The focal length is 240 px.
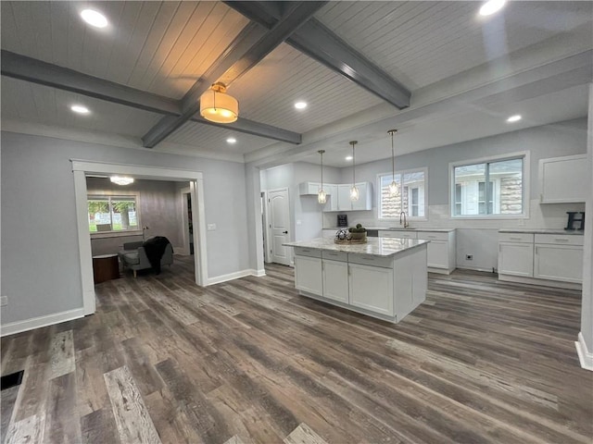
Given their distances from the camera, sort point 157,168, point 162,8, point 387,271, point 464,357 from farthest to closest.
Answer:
point 157,168 > point 387,271 > point 464,357 > point 162,8

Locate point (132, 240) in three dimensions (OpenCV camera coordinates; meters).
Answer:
(-5.21, 0.57, 7.54)

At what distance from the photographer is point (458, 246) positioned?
5277 mm

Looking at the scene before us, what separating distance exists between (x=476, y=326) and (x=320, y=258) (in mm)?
2045

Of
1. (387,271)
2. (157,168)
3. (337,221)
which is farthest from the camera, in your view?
(337,221)

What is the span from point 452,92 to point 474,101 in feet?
0.77

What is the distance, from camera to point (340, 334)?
8.94ft

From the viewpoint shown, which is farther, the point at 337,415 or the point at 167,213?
the point at 167,213

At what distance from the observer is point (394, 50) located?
204 centimetres

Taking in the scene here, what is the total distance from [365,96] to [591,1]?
167 cm

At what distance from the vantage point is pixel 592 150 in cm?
199

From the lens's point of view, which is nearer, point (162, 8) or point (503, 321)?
point (162, 8)

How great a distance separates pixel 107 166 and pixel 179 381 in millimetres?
3423

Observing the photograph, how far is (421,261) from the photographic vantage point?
3514mm

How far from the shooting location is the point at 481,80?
230 centimetres

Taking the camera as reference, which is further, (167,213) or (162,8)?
(167,213)

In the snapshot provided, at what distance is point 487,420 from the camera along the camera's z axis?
1.56 metres

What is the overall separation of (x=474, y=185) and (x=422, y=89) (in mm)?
3478

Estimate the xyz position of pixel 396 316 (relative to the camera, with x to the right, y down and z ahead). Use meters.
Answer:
(1.22, 1.16, 2.91)

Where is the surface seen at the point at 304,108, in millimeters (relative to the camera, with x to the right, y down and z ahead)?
(102, -1466, 3070)

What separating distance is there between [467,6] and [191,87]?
2431 mm

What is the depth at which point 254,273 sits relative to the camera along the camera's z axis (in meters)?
5.46
